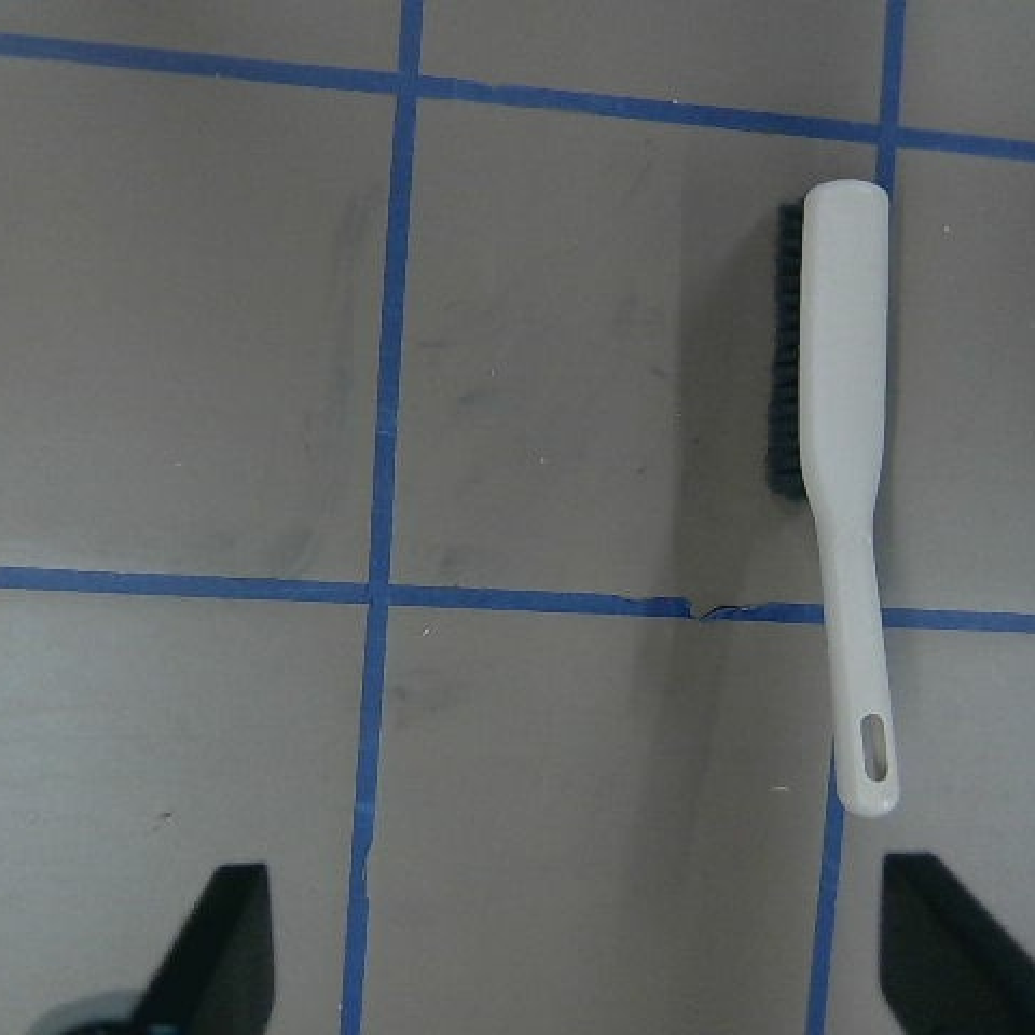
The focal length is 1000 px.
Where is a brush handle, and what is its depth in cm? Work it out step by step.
Position in the image: (844, 307)
Edges: (841, 182), (853, 811)
Apparent size = √((853 − 841)² + (811 − 182)²) = 629 px
Actual size ≈ 26.9 cm
Distance = focal length × actual size / apparent size = 1000 × 26.9 / 629 = 42.8 cm
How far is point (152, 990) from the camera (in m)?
0.112
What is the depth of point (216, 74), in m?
0.449
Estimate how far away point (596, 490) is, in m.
0.483
